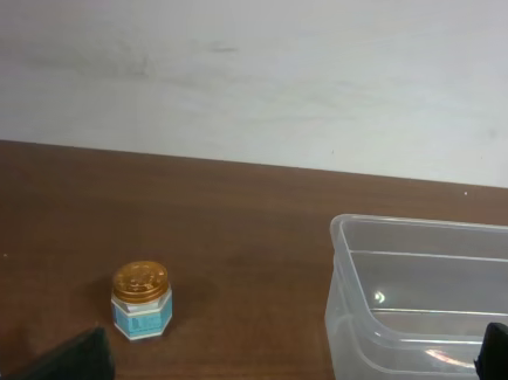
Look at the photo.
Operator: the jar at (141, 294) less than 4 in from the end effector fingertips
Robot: No
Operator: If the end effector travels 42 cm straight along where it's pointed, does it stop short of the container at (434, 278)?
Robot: No
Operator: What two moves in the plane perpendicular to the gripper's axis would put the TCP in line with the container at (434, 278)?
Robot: Right by 12.6 cm / down by 13.9 cm
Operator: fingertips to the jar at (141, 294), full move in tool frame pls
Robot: Left by 11.4 cm / down by 10.2 cm / forward by 14.9 cm
